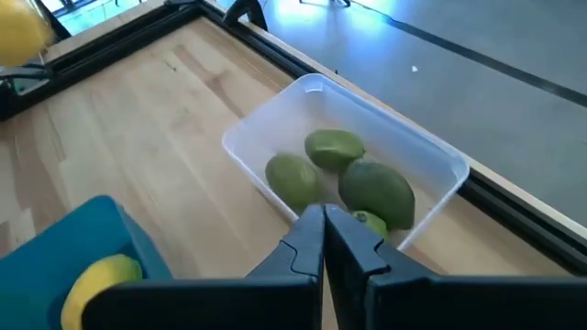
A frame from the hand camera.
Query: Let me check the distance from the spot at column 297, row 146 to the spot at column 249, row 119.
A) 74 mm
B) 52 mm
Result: A
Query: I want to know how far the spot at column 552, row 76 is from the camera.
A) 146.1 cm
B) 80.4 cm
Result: A
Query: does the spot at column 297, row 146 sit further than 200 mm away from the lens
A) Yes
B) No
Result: A
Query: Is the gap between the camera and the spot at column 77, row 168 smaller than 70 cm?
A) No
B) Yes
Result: B
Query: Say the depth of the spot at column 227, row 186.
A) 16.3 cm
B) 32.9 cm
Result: B
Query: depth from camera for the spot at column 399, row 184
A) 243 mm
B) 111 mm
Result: A
